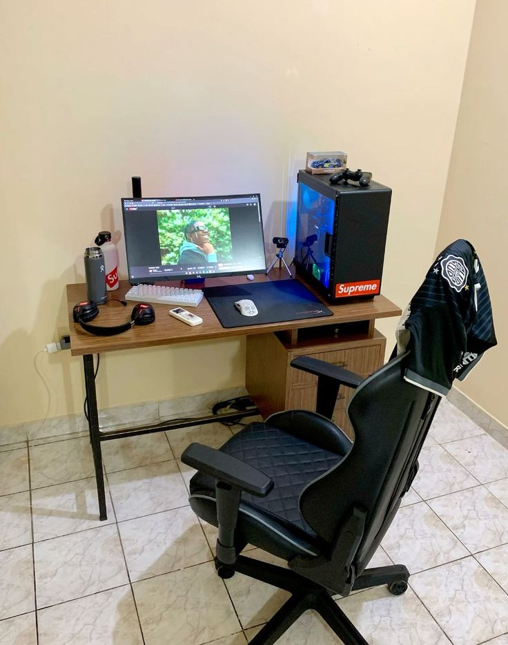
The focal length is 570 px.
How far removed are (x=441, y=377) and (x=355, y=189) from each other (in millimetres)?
1101

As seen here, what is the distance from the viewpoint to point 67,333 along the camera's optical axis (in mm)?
2459

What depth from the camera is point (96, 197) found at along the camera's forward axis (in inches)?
89.1

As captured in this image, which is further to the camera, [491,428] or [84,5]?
[491,428]

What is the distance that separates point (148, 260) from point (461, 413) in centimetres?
177

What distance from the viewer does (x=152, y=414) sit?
8.98 feet

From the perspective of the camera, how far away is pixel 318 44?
7.54 ft

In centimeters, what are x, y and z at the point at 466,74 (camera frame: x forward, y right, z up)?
(256, 96, 112)

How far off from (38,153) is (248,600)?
5.77 feet

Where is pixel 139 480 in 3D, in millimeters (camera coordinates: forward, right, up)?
(2375, -481, -660)

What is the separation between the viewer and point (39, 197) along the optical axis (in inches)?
86.5

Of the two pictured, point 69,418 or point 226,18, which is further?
point 69,418

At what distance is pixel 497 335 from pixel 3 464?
229 cm

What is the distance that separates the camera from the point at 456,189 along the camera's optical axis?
273 centimetres

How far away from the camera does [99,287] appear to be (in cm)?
210

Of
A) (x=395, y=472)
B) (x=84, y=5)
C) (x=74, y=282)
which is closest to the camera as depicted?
(x=395, y=472)

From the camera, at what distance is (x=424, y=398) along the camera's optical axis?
1.20m

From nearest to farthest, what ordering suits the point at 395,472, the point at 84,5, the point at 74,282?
the point at 395,472 < the point at 84,5 < the point at 74,282

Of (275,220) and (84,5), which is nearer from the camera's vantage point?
(84,5)

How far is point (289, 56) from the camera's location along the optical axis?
228 cm

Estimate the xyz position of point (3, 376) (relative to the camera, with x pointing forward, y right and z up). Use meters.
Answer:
(2.44, -1.08, -0.23)

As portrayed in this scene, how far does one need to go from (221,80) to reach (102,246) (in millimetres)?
805

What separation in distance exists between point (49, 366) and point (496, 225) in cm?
209
